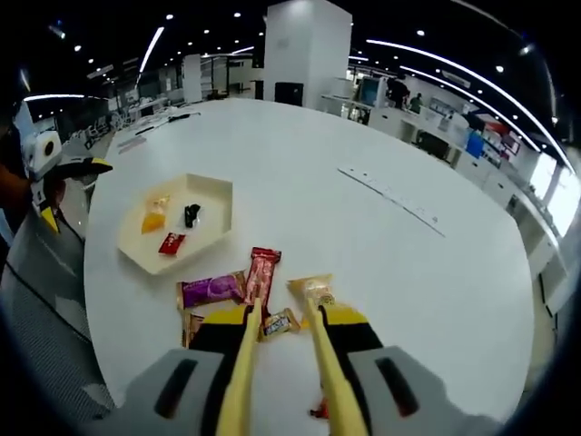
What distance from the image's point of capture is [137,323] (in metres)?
0.152

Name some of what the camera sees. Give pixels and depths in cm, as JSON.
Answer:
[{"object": "red packet", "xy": [261, 272], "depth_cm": 21.3}, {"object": "purple packet", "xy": [211, 291], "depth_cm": 18.5}, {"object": "small wrapped candy", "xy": [280, 323], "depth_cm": 17.3}, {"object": "round white table", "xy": [381, 272], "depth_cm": 23.1}, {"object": "yellow packet", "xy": [314, 290], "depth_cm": 18.5}]

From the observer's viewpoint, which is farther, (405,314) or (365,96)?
(365,96)

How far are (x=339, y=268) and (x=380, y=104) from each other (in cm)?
236.6

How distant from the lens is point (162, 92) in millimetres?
4087

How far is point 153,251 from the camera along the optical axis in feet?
0.749

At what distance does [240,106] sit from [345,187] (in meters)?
1.073

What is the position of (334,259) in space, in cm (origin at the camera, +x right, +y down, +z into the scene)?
(6.4, 4.9, 24.7)

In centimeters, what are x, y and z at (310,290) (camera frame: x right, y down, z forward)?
(2.4, 6.9, 18.6)

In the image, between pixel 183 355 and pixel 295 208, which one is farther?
pixel 295 208

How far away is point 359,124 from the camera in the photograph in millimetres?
859

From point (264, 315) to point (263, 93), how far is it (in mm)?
3627

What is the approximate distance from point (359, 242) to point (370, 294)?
8.6 centimetres

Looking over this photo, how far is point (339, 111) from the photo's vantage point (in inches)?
114.98

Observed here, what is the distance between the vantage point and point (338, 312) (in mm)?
95

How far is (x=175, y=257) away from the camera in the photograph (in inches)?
8.84

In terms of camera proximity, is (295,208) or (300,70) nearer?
(295,208)

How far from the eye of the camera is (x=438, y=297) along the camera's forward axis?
195mm
